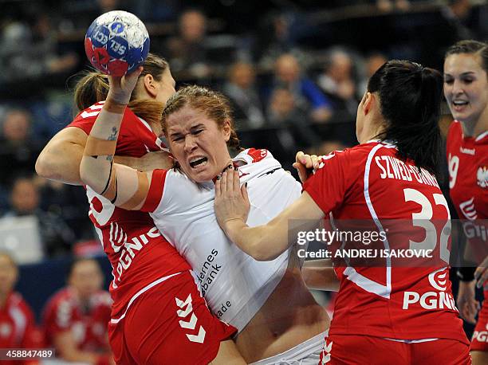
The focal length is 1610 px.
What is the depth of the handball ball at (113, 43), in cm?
605.5
